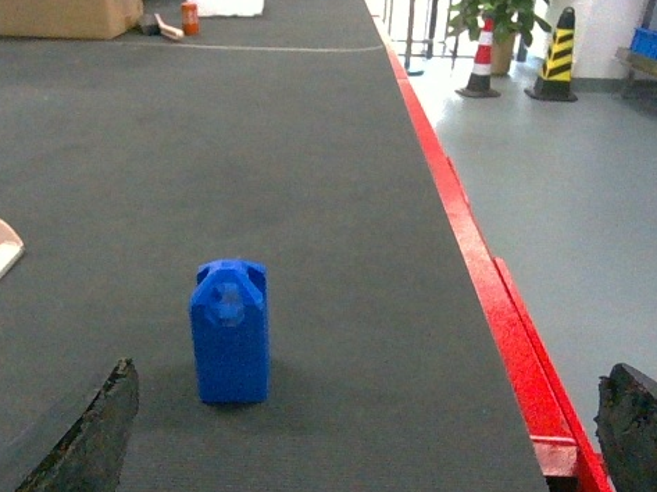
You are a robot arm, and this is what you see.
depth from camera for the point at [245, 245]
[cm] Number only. 55.6
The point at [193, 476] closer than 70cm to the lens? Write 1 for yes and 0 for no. 1
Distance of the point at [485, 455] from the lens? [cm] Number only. 34.1
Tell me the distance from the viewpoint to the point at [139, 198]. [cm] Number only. 64.9
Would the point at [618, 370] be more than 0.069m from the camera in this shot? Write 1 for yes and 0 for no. 1
